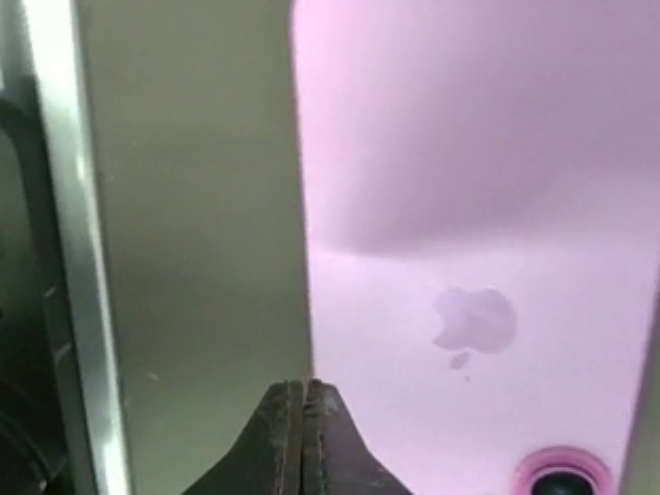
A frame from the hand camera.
Operator: what is distance of pixel x=331, y=333 to the camera
Robot: about 0.182 metres
Operator: Depth reading at pixel x=538, y=288?
Robot: about 0.167 metres
Operator: Checking: how far is pixel x=168, y=337 from my camera right now?
Robot: about 0.201 metres
Operator: Depth estimate for pixel x=618, y=248, please.
Robot: about 0.159 metres
Operator: From this vantage point, how far off is pixel x=502, y=371?
Robot: about 0.178 metres
Operator: Taking depth into account, what's the distance between pixel x=331, y=333 and pixel x=168, y=337?
Robot: about 0.044 metres
